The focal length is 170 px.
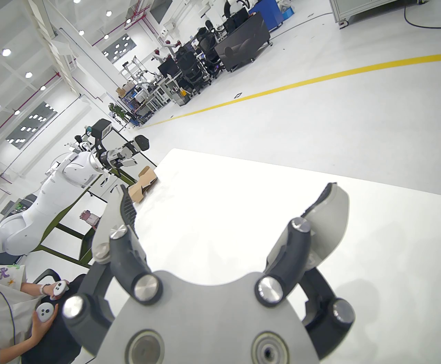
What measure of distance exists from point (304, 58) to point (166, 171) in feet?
8.205

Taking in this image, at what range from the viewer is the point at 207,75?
3.702 metres

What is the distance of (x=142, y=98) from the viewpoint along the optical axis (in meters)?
4.623

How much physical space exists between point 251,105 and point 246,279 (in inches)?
90.62

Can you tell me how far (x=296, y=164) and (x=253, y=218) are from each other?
94.5 centimetres

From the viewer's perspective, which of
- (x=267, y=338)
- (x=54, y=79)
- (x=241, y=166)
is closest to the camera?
(x=267, y=338)

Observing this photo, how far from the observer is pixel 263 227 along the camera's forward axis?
0.296m

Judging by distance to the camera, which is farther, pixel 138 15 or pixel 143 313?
pixel 138 15

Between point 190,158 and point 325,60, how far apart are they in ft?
7.031

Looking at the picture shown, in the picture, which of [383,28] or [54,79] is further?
[54,79]

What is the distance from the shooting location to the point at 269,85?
2.237 m

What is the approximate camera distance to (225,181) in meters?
0.443

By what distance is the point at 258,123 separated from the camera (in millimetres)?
1764

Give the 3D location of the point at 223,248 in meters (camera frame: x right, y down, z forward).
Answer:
(0.008, 0.152, 0.318)

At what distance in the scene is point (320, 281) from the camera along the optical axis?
0.246 ft

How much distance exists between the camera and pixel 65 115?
4.577 meters

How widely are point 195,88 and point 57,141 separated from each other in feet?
14.135

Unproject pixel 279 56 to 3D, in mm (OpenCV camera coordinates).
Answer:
(1030, -1952, 2717)

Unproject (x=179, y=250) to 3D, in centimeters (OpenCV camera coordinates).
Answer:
(-9.5, 19.0, 38.5)

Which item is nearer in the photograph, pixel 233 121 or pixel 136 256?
pixel 136 256

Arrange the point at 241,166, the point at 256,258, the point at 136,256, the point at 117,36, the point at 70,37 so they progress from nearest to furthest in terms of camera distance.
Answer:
1. the point at 136,256
2. the point at 256,258
3. the point at 241,166
4. the point at 70,37
5. the point at 117,36

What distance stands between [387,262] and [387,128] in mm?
1127

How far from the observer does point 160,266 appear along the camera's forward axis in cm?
38.9
